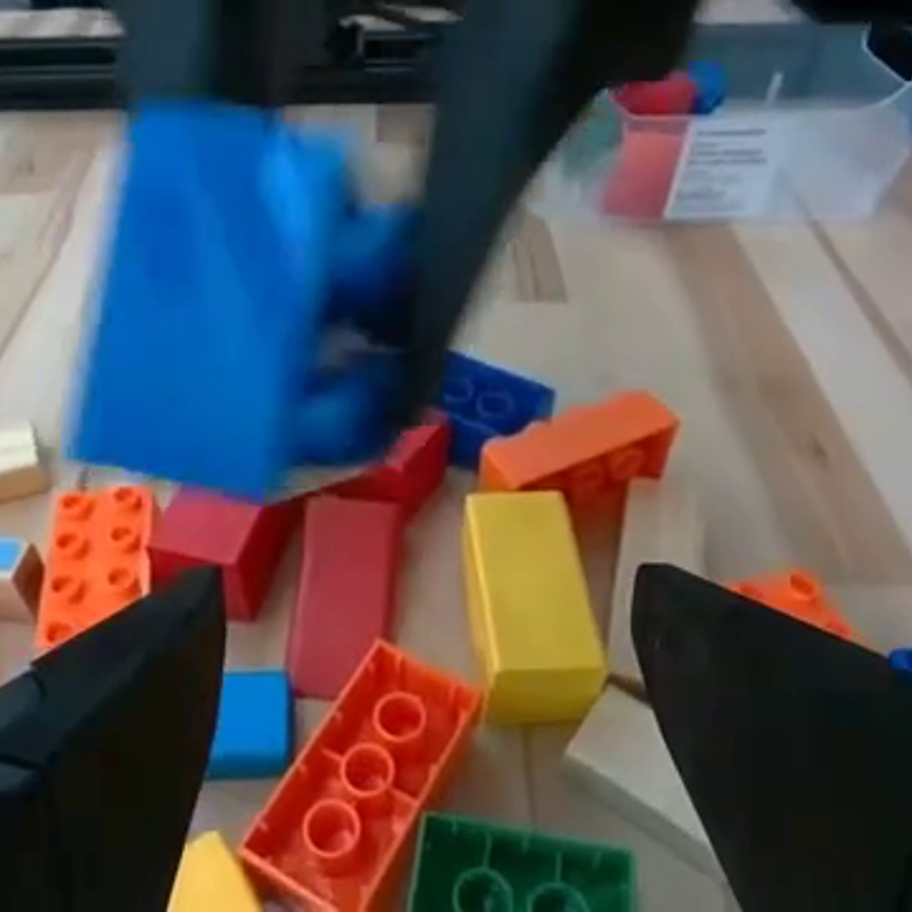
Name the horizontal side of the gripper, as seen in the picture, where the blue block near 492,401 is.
right

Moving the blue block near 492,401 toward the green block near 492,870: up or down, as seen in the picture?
down

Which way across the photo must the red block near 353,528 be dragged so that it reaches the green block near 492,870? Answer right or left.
right

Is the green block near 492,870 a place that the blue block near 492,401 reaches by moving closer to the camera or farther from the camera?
closer

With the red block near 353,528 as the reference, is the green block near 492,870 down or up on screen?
down

